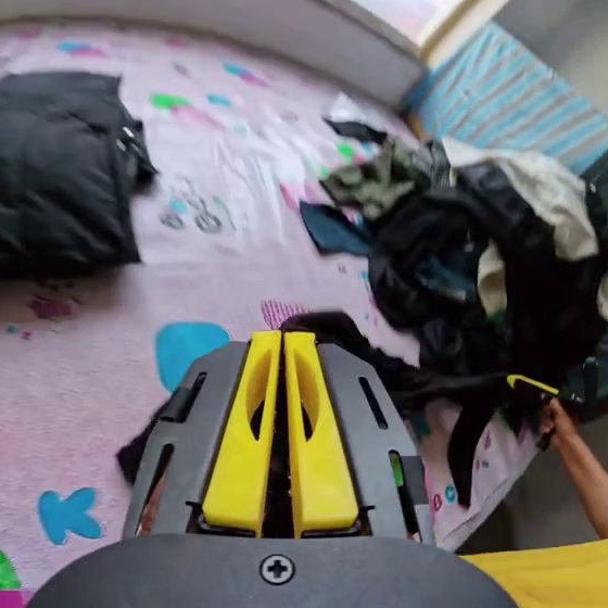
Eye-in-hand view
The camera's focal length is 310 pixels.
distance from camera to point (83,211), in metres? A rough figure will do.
0.42 m
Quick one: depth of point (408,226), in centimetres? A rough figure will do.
93 cm
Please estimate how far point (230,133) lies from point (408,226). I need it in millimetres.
642 mm
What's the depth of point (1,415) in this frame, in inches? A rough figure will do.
11 in
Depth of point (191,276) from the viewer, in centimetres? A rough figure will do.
59 cm
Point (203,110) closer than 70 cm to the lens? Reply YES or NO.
NO
